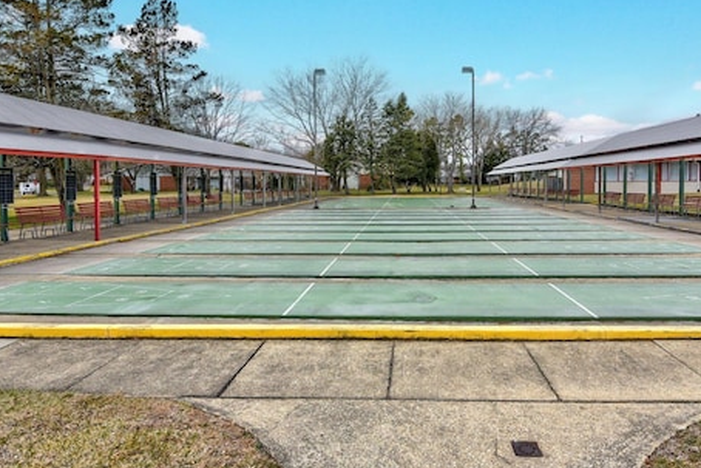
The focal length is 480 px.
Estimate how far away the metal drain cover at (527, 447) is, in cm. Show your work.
Endpoints: (511, 449), (541, 449)
Actual size ≈ 21.3 cm
Size in the image = 541 - 511 = 30 px
Distance from the camera = focal length · actual size / size in the image = 480 · 21.3 / 30 = 340.8 cm
